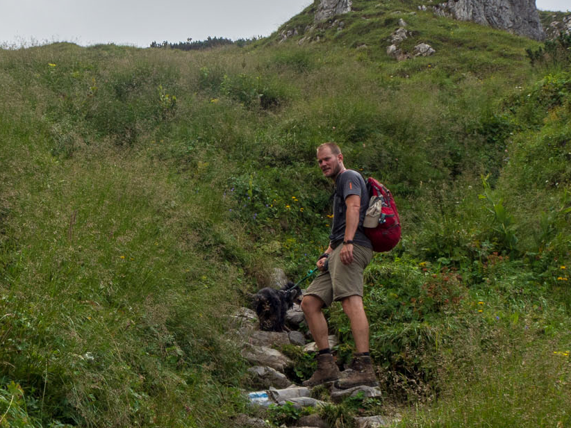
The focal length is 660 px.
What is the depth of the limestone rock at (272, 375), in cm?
598.8
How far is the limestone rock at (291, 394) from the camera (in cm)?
563.7
